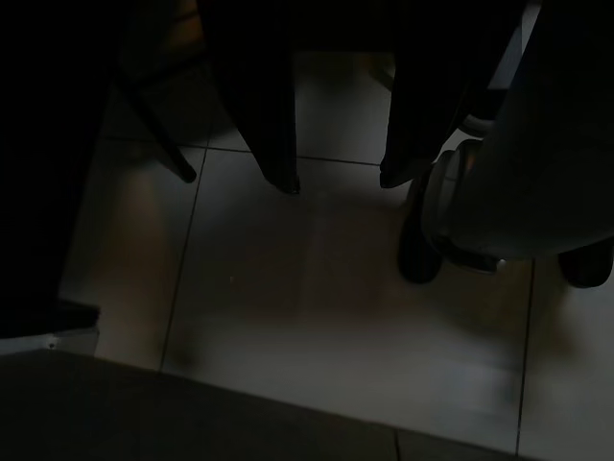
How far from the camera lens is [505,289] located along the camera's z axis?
56.8 cm

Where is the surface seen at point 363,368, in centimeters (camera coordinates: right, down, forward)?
(8.8, 20.3, 58.6)

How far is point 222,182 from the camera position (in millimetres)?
670

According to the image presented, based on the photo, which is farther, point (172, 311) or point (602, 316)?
point (172, 311)

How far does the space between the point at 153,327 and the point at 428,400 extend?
18.36 inches

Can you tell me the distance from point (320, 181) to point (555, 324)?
41.9 centimetres

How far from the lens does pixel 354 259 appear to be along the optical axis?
23.99 inches

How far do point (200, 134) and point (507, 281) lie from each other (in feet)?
1.874

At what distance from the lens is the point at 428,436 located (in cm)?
52.3

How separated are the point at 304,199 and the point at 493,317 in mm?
348

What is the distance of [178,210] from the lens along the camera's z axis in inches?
26.69

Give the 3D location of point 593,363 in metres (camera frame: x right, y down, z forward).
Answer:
(0.413, 0.182, 0.538)

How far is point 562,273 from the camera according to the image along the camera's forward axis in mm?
561

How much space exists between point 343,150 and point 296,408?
41.0 cm

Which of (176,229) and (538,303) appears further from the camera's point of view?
(176,229)

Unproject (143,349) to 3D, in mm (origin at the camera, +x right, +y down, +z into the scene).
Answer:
(-283, 195, 655)

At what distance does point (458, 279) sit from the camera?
582mm

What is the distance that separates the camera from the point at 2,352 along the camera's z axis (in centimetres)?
54.9

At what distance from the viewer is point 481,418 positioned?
1.820 ft

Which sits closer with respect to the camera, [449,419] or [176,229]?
[449,419]

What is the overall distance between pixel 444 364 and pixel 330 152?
1.253 ft
